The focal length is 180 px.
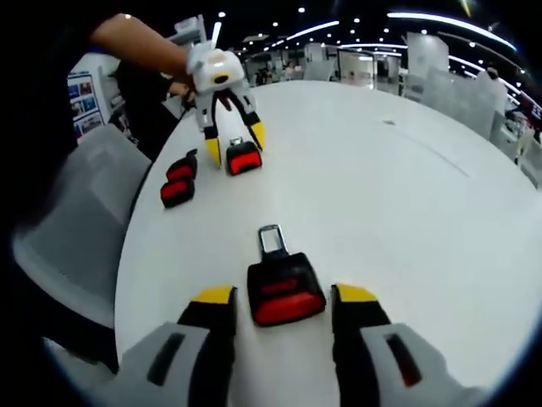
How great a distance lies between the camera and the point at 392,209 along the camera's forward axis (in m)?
0.169

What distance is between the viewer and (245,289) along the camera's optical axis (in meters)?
0.135

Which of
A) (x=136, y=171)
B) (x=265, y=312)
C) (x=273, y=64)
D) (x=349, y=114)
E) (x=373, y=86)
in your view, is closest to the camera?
(x=265, y=312)

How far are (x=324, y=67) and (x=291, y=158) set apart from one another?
1.576 m

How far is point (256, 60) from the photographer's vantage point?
4.399 metres

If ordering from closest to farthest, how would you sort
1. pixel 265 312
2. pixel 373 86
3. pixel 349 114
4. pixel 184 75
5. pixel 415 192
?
pixel 265 312 → pixel 415 192 → pixel 184 75 → pixel 349 114 → pixel 373 86

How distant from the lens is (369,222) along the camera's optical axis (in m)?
0.163

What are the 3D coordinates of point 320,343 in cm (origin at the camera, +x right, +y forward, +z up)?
(3.0, 9.5, -9.3)

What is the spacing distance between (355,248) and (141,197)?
14.32 inches

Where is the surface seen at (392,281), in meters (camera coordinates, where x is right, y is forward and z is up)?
(0.094, 0.116, -0.060)

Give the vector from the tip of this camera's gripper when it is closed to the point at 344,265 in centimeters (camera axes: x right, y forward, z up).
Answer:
(5.1, 1.1, 1.4)

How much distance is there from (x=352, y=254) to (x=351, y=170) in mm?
134

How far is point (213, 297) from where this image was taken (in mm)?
90

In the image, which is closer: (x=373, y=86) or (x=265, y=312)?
(x=265, y=312)

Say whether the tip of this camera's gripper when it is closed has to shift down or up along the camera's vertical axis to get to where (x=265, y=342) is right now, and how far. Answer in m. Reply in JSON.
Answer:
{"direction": "down", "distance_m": 0.033}

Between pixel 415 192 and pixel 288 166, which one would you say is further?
pixel 288 166

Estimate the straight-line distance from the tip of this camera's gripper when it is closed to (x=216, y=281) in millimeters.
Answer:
61

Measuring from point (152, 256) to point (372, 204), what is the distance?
263mm

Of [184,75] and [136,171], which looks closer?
[184,75]

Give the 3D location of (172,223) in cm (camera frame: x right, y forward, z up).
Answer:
(-13.9, 20.7, -2.0)

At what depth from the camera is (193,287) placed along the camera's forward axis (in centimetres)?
13.9

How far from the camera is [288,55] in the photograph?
169.55 inches

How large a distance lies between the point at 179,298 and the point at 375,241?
19.0cm

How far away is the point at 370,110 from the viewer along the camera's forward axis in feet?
1.499

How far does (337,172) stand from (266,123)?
0.949 ft

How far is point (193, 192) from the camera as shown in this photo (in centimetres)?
23.9

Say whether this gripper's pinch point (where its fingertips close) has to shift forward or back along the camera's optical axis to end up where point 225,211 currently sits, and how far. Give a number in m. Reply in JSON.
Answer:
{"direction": "forward", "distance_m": 0.081}
